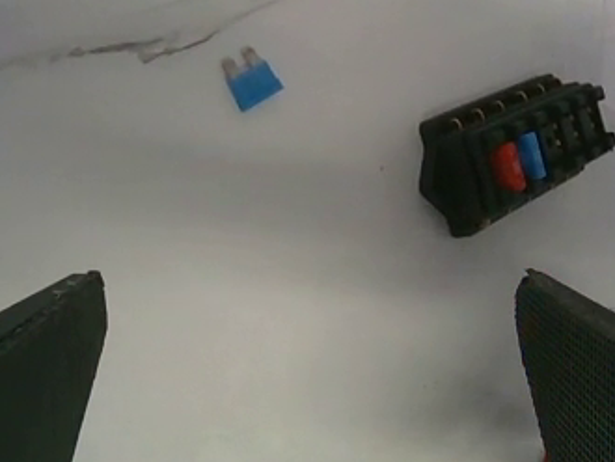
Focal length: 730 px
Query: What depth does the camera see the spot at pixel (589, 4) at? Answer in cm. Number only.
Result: 38.8
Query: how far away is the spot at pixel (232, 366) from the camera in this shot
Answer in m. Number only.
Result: 0.249
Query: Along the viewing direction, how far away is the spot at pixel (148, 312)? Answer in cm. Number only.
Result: 23.3
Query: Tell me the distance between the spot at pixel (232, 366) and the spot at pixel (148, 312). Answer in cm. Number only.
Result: 3.6
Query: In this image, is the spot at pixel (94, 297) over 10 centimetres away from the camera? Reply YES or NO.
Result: YES
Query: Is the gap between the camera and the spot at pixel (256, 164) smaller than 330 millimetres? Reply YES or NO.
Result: YES
